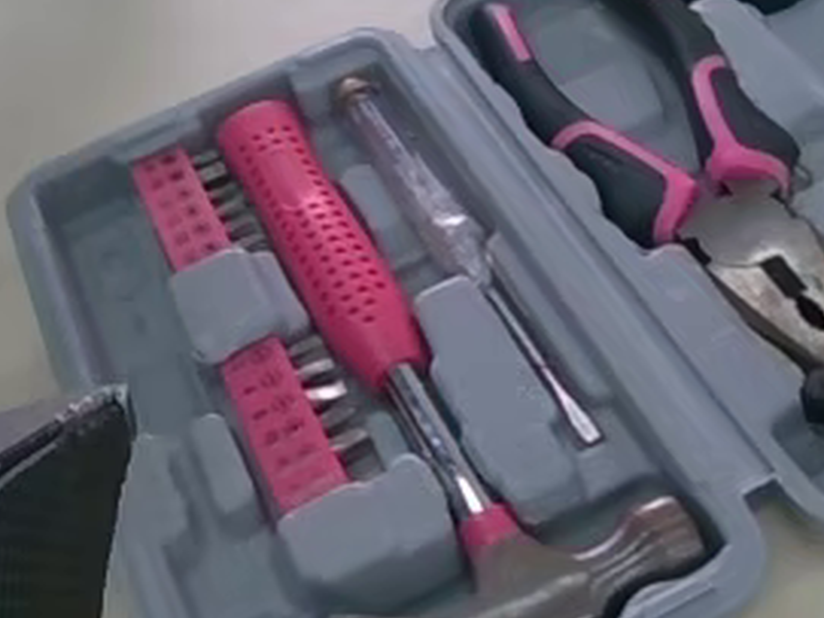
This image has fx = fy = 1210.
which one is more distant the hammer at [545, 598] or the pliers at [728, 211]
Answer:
The pliers is the more distant one.
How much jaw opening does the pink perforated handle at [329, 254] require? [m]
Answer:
About 0.021 meters.
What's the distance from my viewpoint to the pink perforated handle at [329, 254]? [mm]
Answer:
Roughly 296 millimeters from the viewpoint.
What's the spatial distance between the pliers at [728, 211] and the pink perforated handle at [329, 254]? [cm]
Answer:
~9.7 centimeters
